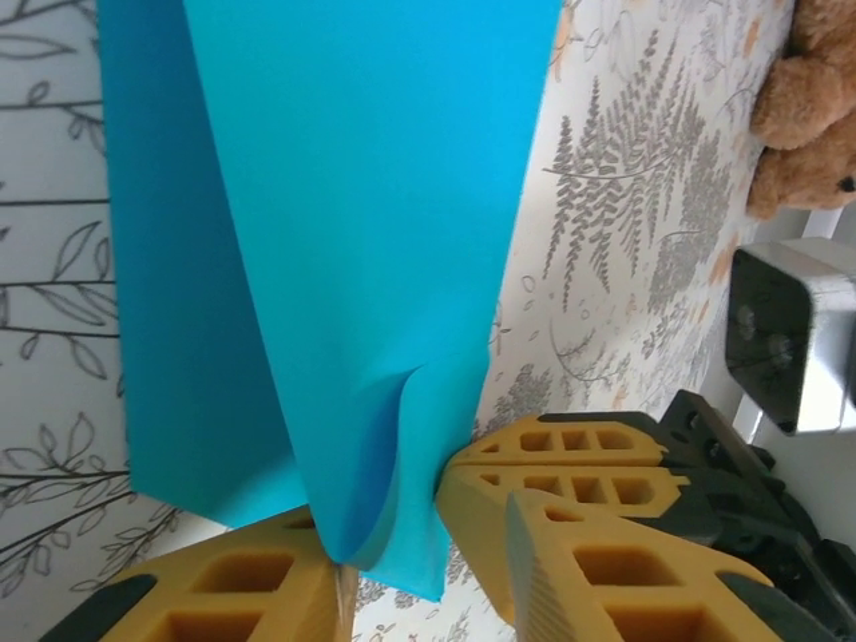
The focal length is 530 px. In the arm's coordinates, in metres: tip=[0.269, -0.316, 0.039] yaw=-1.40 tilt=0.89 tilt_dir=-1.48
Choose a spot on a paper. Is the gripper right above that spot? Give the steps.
Paper: pixel (335, 241)
Where the gripper would land: (353, 466)
Error right in the image: about 0.007 m, after correcting for the viewing angle (in raw pixels, the point is left of the landing spot)
Error up in the image: about 0.045 m
Image right, in the arm's axes = (cos(yaw), sin(yaw)) = (cos(-1.40), sin(-1.40)) = (0.170, -0.985)
Image up, in the arm's axes = (-sin(yaw), cos(yaw)) = (0.985, 0.170)
Move = error right * image right + error up * image up = 0.007 * (0.170, -0.985) + 0.045 * (0.985, 0.170) = (0.046, 0.001) m
Goal = tip + move = (0.269, -0.316) + (0.046, 0.001) = (0.315, -0.315) m
Length of the move = sqrt(0.046^2 + 0.001^2) = 0.046 m
Lined up (within 0.02 m)? 0.046 >= 0.02, so no
